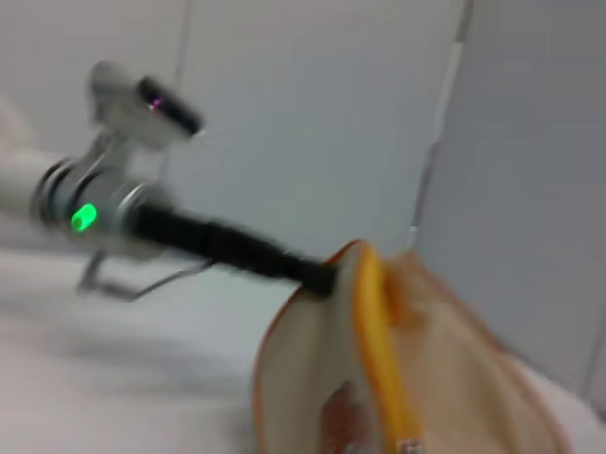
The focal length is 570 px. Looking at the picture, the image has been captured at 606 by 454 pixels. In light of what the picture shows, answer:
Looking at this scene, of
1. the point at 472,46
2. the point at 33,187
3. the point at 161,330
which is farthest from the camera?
the point at 472,46

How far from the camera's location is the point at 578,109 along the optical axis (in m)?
0.75

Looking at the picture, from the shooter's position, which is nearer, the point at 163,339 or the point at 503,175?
the point at 163,339

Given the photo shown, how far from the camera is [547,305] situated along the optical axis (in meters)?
0.77

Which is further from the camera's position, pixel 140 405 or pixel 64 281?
pixel 64 281

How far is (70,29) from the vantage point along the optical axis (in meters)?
0.73

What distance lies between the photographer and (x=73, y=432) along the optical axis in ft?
1.46

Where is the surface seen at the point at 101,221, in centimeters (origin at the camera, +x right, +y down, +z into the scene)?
(-16.0, -0.5, 44.3)

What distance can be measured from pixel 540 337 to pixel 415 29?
1.646 feet

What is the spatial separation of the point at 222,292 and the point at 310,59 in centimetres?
37.1

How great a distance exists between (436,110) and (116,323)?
2.047 ft

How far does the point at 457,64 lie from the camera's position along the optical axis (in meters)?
0.96

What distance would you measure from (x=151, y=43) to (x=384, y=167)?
41.8 centimetres

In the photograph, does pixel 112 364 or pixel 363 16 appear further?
pixel 363 16

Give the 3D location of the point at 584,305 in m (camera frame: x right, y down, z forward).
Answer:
(0.346, 0.098, 0.727)

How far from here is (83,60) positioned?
2.463 ft

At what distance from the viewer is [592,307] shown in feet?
2.36

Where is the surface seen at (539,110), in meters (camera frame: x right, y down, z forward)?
(0.318, -0.164, 0.802)

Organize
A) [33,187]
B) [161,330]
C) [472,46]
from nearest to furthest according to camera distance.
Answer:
[33,187] → [161,330] → [472,46]

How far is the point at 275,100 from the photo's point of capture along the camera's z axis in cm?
86.2

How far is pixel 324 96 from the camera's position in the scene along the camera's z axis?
889mm

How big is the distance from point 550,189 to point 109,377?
0.60 meters

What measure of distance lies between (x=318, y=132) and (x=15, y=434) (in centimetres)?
61.1
